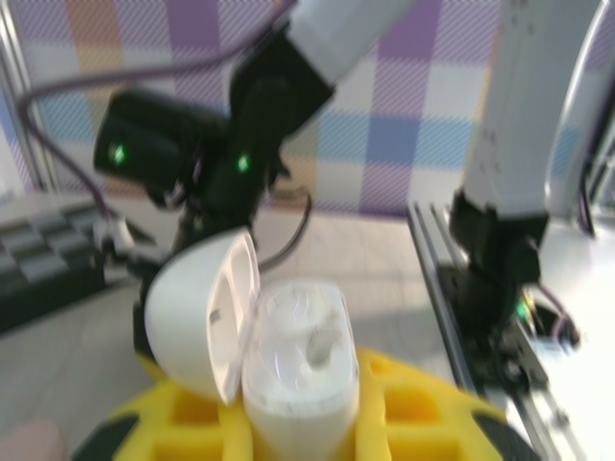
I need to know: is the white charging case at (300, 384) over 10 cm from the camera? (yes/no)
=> no
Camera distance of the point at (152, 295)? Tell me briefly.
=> 6.3 cm.
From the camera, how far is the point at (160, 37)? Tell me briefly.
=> The camera is 63.7 cm from the point at (160, 37).
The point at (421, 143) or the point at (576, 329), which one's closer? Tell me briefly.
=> The point at (576, 329) is nearer.
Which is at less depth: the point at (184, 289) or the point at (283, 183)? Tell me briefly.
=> The point at (184, 289), it seems.
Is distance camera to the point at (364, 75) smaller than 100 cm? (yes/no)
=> yes
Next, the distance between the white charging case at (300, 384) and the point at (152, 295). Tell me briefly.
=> ~2.9 cm
